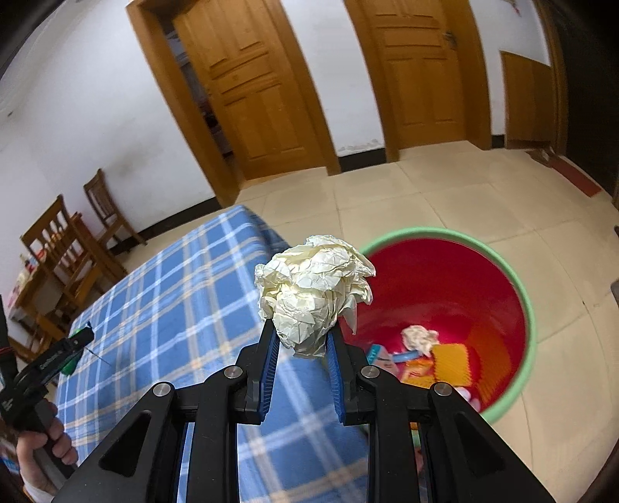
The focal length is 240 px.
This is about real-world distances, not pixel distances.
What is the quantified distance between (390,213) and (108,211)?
2.402 meters

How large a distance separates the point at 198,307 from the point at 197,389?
0.737 feet

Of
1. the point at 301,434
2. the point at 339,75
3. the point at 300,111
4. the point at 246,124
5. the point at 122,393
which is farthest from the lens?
the point at 246,124

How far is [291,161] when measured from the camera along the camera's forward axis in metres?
1.844

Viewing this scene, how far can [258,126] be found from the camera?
1675 mm

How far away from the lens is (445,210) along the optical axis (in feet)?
3.443

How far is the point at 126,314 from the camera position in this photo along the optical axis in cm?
32.1

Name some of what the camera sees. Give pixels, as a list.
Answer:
- red bin (530,317)

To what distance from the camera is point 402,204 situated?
1.178 metres

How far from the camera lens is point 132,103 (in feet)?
3.684

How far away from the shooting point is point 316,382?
0.551 ft

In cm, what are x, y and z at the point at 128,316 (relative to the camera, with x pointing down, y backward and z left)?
(8.8, -31.6, 29.6)

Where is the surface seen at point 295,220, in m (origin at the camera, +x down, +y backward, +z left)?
(-0.254, -1.378, 0.050)

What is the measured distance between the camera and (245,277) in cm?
28.2

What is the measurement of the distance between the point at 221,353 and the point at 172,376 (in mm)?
70

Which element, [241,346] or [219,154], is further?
[219,154]

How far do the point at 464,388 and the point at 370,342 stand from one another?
0.193 metres

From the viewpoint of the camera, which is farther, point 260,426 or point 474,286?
point 474,286
